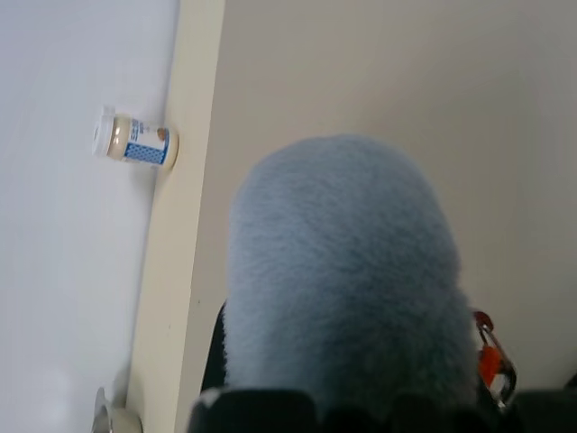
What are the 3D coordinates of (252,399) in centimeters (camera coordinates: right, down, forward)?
(-0.5, 2.4, 4.7)

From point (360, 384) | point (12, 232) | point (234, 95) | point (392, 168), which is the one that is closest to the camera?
point (360, 384)

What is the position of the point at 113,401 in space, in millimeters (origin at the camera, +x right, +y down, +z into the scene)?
(-293, 308, 584)

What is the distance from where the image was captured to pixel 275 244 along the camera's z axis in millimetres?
83

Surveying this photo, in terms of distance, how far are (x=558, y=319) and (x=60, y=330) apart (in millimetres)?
643

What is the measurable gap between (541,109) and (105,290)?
632 millimetres

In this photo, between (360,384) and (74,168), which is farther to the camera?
(74,168)

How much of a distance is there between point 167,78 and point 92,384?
21.71 inches

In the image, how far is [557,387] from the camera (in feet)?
0.508

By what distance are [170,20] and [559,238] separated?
0.722m

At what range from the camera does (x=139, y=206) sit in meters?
0.620

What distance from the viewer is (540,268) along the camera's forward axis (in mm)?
153

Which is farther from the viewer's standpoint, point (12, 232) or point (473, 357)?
point (12, 232)

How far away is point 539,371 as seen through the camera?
16.2 centimetres

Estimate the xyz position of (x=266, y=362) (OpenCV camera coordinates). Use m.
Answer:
(-0.005, 0.032, 0.078)

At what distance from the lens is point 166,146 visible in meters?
0.545

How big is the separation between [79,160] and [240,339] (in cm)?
59.6

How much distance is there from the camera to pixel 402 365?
7.4cm

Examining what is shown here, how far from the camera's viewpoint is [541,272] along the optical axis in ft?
0.502

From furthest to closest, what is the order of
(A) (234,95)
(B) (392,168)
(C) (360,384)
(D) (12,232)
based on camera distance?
(D) (12,232)
(A) (234,95)
(B) (392,168)
(C) (360,384)

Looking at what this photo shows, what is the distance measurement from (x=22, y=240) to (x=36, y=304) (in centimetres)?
10.1

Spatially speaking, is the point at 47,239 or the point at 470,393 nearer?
the point at 470,393

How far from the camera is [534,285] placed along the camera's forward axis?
156mm
